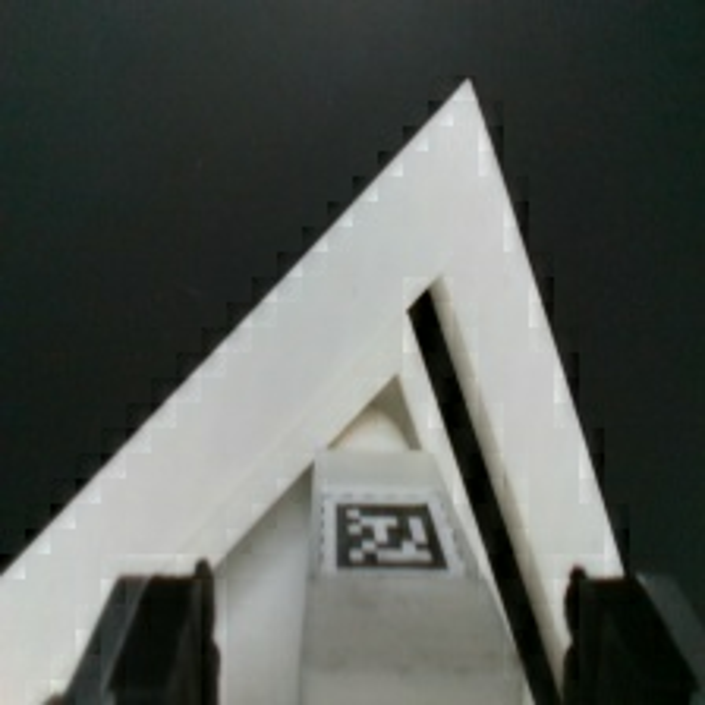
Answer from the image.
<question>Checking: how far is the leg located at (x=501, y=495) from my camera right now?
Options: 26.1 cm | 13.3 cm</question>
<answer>13.3 cm</answer>
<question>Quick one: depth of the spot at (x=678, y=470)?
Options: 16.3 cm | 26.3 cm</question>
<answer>16.3 cm</answer>
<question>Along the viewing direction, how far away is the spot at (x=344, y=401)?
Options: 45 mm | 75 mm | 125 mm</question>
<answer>125 mm</answer>
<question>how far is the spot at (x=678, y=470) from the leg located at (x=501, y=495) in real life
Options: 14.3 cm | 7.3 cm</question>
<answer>7.3 cm</answer>
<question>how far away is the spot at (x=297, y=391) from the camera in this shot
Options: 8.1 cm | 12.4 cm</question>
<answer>12.4 cm</answer>
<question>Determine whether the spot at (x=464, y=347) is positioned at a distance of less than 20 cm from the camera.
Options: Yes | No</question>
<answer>Yes</answer>
